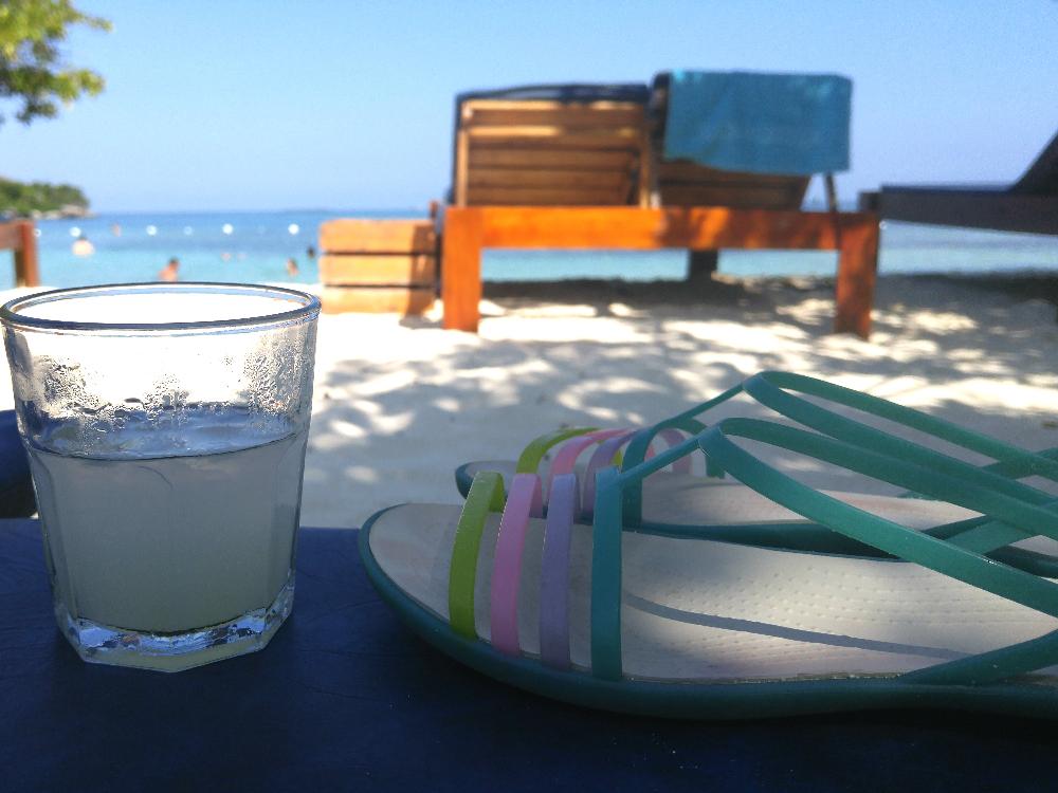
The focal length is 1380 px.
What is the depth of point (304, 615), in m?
1.94
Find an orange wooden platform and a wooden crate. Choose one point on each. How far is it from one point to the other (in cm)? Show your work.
Orange wooden platform: pixel (654, 238), depth ~ 417.0 cm
Wooden crate: pixel (378, 265), depth ~ 452.0 cm
Difference in the image plane ~ 87.2 cm
Depth difference = 452.0 - 417.0 = 35.0 cm
Straight-line distance = sqrt(difference in the image plane**2 + depth difference**2) = sqrt(87.2**2 + 35.0**2) = 94.0 cm
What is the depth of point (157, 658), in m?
1.90
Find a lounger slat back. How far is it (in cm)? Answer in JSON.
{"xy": [551, 147], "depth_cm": 480.9}
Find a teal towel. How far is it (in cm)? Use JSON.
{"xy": [760, 121], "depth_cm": 453.0}
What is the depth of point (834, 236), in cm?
423.7
